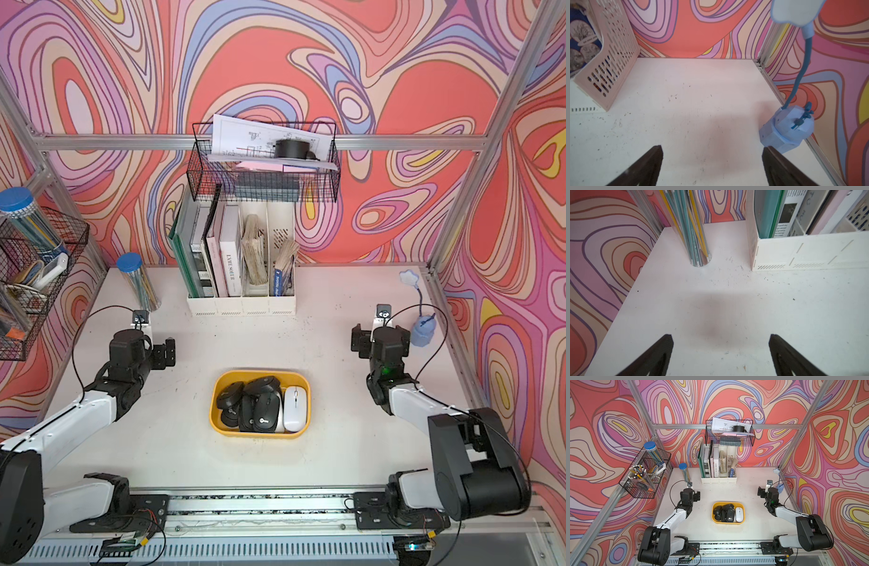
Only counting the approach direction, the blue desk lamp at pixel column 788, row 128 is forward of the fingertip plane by 64 millimetres.
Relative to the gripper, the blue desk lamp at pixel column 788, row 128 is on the right.
